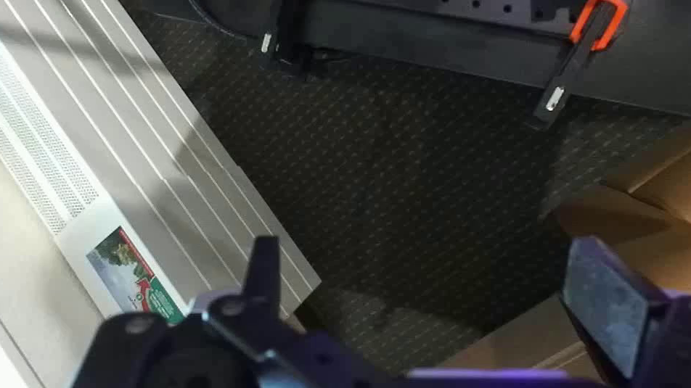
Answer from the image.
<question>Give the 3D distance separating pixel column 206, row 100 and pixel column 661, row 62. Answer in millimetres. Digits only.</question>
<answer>1123</answer>
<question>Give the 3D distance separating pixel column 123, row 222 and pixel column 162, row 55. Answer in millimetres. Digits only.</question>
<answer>799</answer>
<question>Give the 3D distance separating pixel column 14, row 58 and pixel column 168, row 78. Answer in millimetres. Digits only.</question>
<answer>418</answer>
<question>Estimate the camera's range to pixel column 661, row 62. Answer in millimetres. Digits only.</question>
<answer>420</answer>
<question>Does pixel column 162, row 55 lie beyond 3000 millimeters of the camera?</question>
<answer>no</answer>
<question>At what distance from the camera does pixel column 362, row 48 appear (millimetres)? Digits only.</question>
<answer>490</answer>
